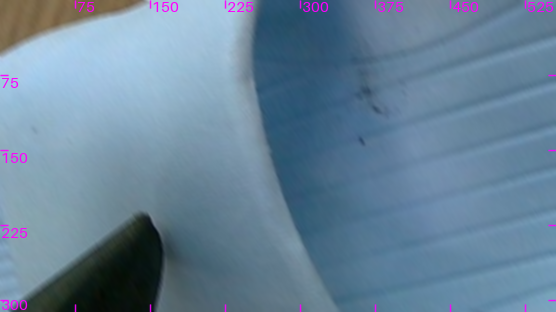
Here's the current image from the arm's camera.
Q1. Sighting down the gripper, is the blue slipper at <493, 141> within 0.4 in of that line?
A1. no

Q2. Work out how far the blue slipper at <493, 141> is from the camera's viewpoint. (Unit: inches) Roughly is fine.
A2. 5 in

